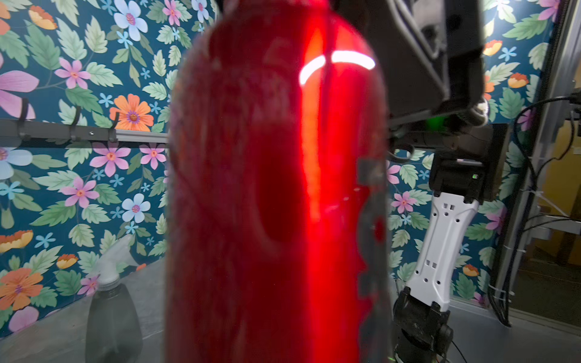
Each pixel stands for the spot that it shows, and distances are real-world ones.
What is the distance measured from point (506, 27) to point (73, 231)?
115.8 cm

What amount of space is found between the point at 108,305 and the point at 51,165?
1.093 ft

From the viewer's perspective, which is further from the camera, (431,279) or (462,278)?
(462,278)

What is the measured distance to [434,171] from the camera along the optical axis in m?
0.37

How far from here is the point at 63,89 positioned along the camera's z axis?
17.22 inches

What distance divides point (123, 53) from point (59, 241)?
1.515 ft

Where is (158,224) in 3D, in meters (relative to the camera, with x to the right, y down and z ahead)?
(-0.431, 0.137, 0.715)

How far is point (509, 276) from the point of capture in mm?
548

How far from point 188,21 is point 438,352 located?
3.238ft

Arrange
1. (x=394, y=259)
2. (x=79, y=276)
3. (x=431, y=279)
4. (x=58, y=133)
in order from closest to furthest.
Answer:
(x=431, y=279)
(x=58, y=133)
(x=79, y=276)
(x=394, y=259)

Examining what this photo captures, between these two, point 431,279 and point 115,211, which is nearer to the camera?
point 431,279

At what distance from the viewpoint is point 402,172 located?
0.67m

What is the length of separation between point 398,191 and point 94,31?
91.9cm

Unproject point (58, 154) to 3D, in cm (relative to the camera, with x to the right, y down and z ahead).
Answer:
(-50.5, -6.2, 45.9)

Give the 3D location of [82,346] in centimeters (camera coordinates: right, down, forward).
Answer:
(-39.0, 30.3, 39.7)

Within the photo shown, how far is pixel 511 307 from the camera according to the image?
58.7 cm

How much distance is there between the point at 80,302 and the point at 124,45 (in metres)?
0.61

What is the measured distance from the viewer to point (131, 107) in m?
0.56

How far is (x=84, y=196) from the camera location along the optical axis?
20.33 inches

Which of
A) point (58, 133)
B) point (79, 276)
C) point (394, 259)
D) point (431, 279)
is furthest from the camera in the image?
point (394, 259)

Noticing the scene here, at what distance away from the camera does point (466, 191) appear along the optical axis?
0.34 m

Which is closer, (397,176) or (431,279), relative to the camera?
(431,279)

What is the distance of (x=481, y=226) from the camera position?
577mm
